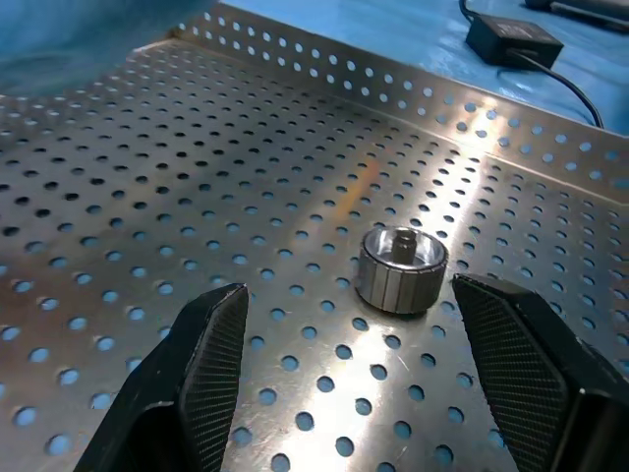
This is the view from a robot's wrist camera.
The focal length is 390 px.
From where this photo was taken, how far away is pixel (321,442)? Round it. I'd say 14 cm.
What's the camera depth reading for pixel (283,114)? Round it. The depth is 32 cm.
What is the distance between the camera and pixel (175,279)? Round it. Estimated at 19 cm.
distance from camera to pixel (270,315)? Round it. That's 18 cm.
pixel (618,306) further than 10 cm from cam yep
